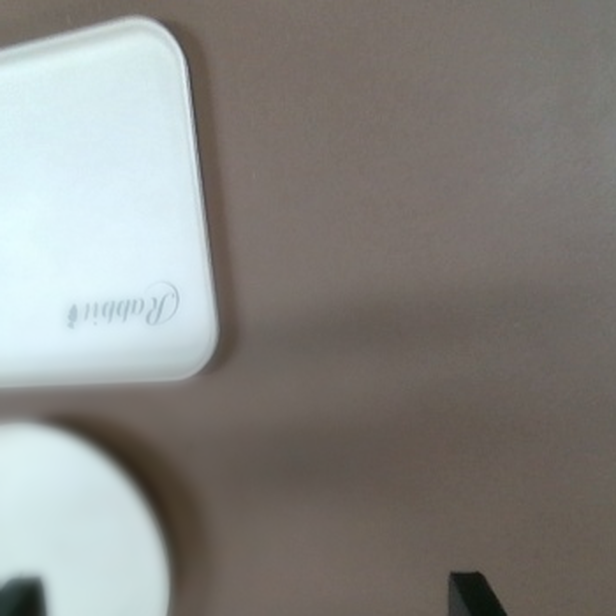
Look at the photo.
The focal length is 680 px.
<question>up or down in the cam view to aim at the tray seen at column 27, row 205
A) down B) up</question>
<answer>B</answer>
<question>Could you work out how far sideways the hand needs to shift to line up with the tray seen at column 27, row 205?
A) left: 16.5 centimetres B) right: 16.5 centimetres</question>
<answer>A</answer>
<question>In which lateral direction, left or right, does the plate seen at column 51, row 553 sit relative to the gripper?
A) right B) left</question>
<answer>B</answer>
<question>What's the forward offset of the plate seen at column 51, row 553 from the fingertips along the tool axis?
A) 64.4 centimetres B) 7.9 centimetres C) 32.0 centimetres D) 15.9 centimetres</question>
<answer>C</answer>
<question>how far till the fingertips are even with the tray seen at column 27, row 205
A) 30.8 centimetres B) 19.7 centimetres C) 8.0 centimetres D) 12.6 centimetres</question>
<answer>A</answer>
